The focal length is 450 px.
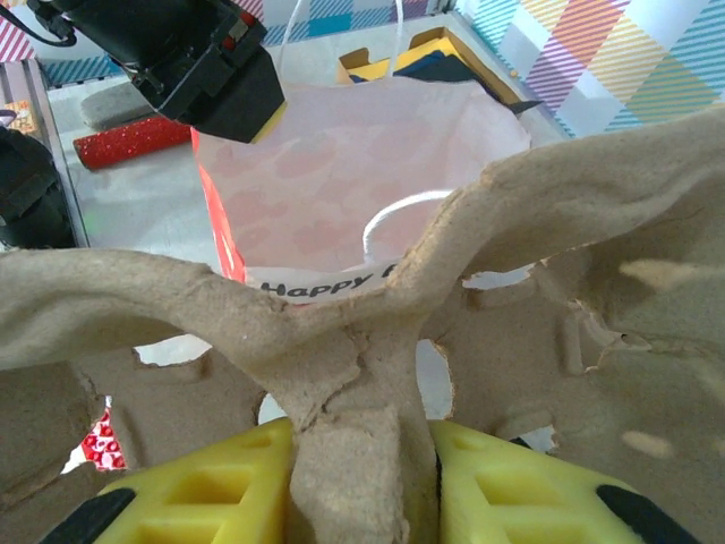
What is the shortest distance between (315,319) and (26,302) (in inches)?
1.77

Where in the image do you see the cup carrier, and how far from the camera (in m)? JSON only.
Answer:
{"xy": [341, 341], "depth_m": 0.069}

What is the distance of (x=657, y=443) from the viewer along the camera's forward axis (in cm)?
12.9

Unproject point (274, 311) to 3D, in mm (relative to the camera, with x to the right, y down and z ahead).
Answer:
(-12, 5, 65)

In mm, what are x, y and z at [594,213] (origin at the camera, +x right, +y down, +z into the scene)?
(43, -11, 81)

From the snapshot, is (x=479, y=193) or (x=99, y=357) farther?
(x=99, y=357)

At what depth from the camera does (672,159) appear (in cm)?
7.7

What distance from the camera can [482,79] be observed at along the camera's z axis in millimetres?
695

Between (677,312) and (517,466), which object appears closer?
(517,466)

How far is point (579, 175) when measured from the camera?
2.85 inches

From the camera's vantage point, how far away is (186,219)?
0.556m

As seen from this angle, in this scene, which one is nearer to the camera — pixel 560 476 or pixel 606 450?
pixel 560 476

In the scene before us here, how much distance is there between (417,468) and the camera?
68 millimetres

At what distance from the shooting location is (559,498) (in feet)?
0.203

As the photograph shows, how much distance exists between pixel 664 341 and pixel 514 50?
0.816m

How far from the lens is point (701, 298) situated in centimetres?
11.5

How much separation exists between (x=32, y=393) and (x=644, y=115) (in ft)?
2.513

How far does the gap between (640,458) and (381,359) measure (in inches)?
4.30
